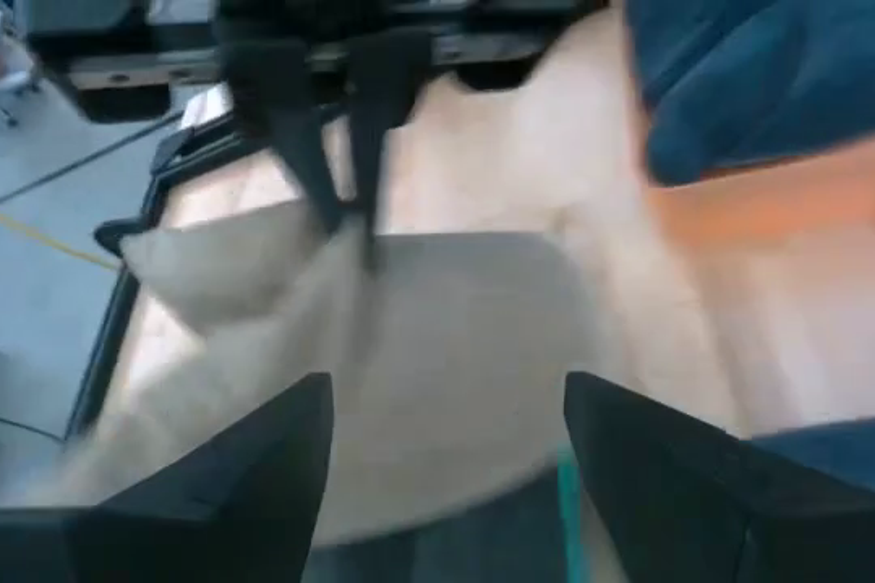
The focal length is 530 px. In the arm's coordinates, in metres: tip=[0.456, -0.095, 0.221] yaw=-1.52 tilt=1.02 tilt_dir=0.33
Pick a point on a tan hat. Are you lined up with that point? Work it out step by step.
Tan hat: at (405, 339)
Going straight down, the gripper lands at: (578, 535)
Offset right in the picture ≈ -0.029 m
Offset up in the picture ≈ 0.045 m
Picture right, in the arm's axes = (cos(yaw), sin(yaw)) = (cos(-1.52), sin(-1.52)) = (0.051, -0.999)
Picture up, in the arm's axes = (-sin(yaw), cos(yaw)) = (0.999, 0.051)
Move = offset right · picture right + offset up · picture up = -0.029 · (0.051, -0.999) + 0.045 · (0.999, 0.051) = (0.043, 0.031) m
Goal = tip + move = (0.456, -0.095) + (0.043, 0.031) = (0.499, -0.064) m
Length of the move = √(0.043² + 0.031²) = 0.053 m
Lined up (within 0.02 m)? 0.053 ≥ 0.02, so no
